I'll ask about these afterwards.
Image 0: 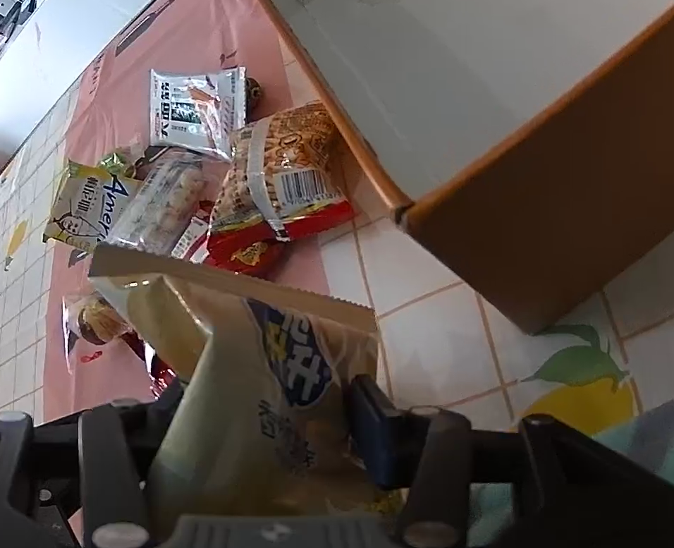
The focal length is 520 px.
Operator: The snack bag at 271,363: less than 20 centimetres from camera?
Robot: yes
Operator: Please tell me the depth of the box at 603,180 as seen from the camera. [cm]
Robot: 13.1 centimetres
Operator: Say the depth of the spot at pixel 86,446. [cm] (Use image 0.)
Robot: 7.4 centimetres
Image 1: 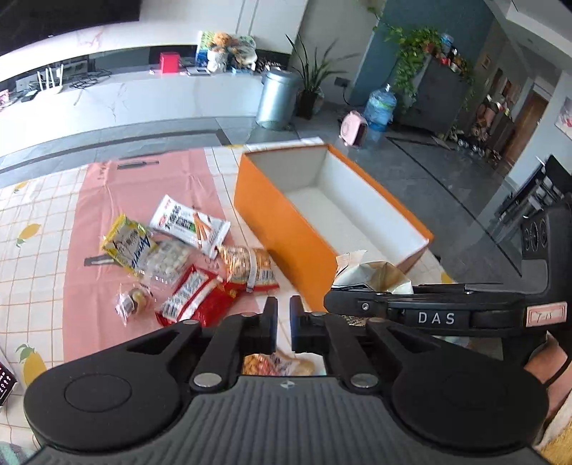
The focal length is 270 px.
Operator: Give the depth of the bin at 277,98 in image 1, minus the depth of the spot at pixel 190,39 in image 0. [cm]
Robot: 113.3 centimetres
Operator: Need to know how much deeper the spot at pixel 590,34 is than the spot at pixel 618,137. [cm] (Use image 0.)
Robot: 10.0 centimetres
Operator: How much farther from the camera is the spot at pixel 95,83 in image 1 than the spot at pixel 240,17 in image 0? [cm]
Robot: 70.3 centimetres
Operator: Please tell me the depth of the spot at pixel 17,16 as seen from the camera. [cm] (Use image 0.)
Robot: 158.7 centimetres
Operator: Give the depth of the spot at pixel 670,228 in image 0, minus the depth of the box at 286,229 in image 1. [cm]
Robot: -20.4 centimetres
